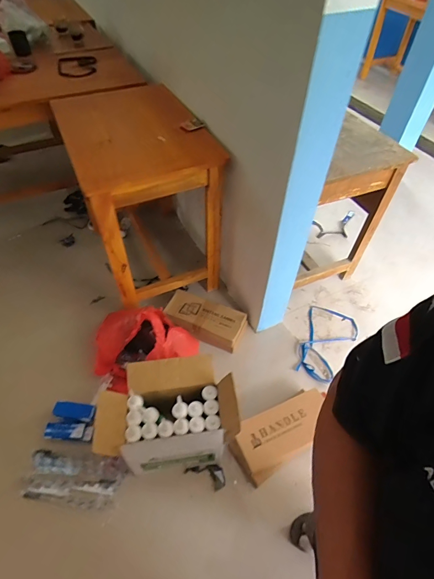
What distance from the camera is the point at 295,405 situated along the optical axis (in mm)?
1293

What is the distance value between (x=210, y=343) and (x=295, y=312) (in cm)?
45.9

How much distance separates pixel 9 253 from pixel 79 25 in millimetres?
1316

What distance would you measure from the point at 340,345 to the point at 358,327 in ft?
0.547

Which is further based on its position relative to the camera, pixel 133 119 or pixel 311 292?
pixel 311 292

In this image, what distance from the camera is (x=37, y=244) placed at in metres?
1.971

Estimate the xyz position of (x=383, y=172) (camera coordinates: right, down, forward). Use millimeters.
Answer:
(640, -449, 1329)

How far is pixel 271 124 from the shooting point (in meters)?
1.029

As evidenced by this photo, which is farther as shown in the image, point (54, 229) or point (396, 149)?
point (54, 229)

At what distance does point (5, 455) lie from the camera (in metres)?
1.265

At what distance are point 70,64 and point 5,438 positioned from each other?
1697 millimetres

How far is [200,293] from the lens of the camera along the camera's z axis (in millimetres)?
1731

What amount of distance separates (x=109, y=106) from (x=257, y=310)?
1101 millimetres

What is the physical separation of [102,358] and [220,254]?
659 millimetres

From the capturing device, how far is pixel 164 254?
2.002 meters

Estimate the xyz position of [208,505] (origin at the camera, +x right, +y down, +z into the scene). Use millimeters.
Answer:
(-29, 743, 1188)

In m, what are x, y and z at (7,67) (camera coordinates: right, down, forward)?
(-0.972, -1.031, 1.604)

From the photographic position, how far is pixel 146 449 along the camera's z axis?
1.007 meters

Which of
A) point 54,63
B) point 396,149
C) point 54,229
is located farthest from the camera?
point 54,229

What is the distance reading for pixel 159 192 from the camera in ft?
3.922

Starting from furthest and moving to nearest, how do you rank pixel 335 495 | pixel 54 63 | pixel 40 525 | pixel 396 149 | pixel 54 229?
pixel 54 229
pixel 54 63
pixel 396 149
pixel 40 525
pixel 335 495

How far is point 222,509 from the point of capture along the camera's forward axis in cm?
118.0
